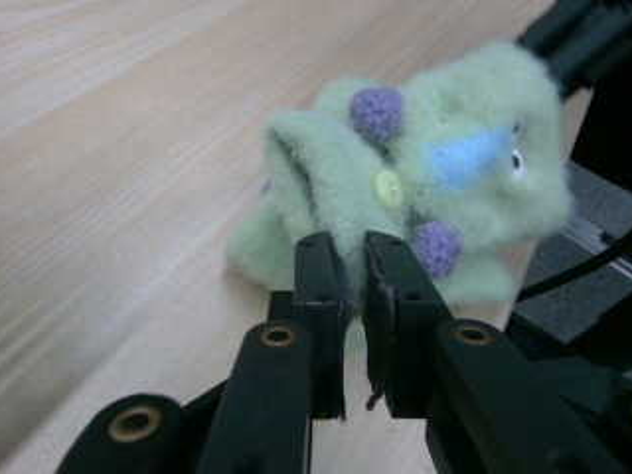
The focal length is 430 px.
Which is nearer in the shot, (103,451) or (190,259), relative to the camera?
(103,451)

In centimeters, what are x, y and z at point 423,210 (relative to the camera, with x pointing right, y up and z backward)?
(2.8, 0.7, -11.0)

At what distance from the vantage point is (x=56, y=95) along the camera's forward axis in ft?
0.546

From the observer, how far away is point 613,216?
115.0 cm

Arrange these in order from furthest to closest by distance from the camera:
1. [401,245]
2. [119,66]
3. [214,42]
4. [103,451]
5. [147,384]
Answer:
[214,42], [119,66], [147,384], [401,245], [103,451]

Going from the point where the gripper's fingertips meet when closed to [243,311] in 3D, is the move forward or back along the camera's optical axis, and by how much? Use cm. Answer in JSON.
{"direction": "forward", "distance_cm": 2.9}

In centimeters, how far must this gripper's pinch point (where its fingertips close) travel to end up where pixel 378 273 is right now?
2.8

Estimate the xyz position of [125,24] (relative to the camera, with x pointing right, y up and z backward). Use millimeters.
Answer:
(-88, 98, -197)

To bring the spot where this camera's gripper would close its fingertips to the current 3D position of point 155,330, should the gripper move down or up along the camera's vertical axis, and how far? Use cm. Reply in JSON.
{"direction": "down", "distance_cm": 2.2}

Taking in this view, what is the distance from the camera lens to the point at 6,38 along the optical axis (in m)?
0.174

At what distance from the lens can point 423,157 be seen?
0.108m

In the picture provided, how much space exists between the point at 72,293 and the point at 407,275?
0.106 metres

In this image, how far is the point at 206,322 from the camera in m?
0.138

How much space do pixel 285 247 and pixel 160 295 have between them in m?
0.044

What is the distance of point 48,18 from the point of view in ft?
0.610

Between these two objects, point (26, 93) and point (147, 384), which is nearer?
point (147, 384)

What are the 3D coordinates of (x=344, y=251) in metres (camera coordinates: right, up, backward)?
(0.006, -0.003, -0.097)

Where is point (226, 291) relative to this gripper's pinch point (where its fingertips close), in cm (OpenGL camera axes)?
(-3.9, -1.1, -3.1)

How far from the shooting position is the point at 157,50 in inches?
7.63

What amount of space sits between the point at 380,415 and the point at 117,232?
107 millimetres

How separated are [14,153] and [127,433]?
0.138 metres

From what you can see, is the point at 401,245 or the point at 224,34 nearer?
the point at 401,245

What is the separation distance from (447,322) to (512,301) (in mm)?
117

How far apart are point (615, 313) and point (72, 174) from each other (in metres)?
0.441

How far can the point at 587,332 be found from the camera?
1.378 ft

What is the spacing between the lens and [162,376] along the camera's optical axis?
12.7cm

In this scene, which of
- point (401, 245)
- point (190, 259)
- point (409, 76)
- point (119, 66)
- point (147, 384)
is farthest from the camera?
point (409, 76)
